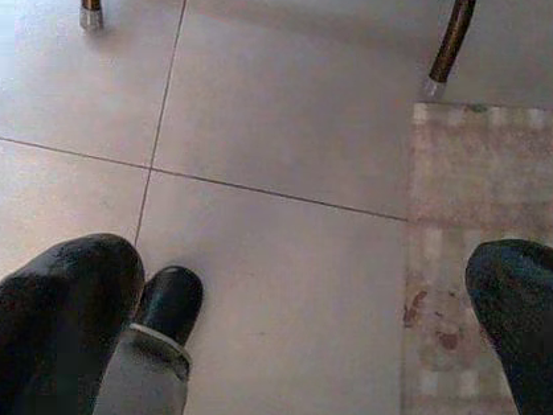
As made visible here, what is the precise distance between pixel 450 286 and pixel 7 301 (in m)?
0.662

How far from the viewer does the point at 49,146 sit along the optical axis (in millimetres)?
626

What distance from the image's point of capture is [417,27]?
659 millimetres

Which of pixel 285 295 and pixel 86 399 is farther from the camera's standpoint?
pixel 285 295

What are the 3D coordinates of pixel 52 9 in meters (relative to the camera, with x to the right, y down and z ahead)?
(-0.263, -0.232, 0.623)

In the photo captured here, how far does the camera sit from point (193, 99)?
2.096 ft

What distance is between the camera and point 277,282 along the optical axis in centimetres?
65.3

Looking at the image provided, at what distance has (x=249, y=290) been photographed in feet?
2.134

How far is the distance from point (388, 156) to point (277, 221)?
0.158 metres

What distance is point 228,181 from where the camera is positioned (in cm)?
64.5

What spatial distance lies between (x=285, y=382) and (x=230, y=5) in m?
0.459

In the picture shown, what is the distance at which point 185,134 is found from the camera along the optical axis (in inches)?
25.16

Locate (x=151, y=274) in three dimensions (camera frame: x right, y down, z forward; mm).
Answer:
(-149, 80, 640)

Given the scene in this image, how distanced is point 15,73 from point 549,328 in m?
0.666

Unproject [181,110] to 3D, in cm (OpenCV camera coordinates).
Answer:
(-11.2, -11.5, 63.8)

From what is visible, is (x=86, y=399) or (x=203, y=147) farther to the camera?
(x=203, y=147)

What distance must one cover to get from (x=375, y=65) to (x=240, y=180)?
21.6 cm

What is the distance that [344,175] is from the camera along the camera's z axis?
25.94 inches

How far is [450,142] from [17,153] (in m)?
0.521

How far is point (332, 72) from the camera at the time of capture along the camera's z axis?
2.139 feet
